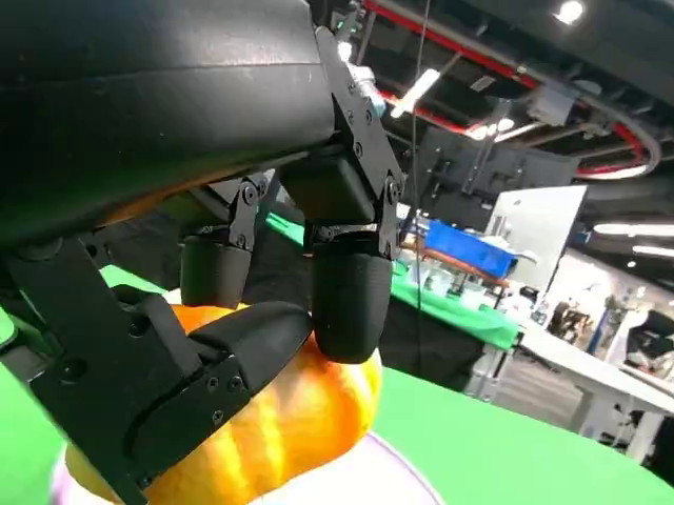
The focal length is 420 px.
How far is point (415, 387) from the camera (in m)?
0.537
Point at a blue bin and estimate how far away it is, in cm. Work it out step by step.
Position in the image: (474, 247)
Edge pixels: (426, 232), (510, 267)
Size in pixels = √((510 − 426)² + (267 − 232)²) = 91 px
Actual size ≈ 23.8 cm
Depth = focal length × actual size / size in pixels = 420 × 23.8 / 91 = 109.8 cm
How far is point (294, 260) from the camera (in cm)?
101.8
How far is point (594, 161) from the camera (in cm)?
502.1
